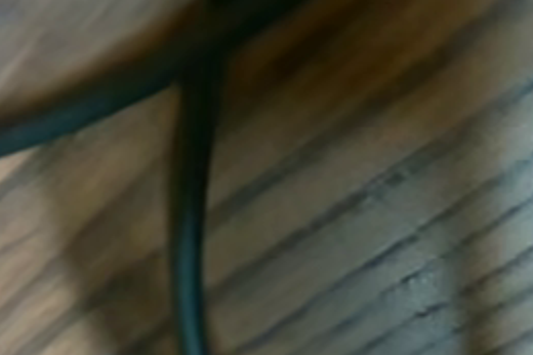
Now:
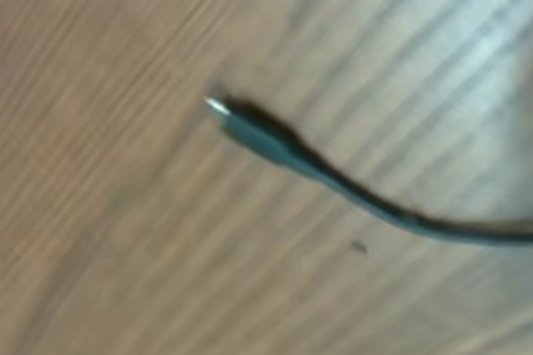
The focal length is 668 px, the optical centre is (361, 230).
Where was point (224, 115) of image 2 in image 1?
out of view
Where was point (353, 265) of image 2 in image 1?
out of view
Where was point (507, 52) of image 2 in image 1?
out of view
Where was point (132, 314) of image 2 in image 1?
out of view
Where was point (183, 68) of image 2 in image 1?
out of view
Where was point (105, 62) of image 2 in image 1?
out of view
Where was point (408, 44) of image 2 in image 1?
out of view
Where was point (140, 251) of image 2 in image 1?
out of view
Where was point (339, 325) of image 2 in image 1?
out of view
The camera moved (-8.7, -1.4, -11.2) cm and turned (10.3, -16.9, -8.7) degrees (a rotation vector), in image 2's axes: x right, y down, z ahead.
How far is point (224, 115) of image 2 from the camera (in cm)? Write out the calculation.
Match in image 1: out of view, so can't triangulate
Estimated depth ≈ 21.4 cm
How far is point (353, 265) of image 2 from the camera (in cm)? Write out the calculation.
Match in image 1: out of view, so can't triangulate
Estimated depth ≈ 22.3 cm
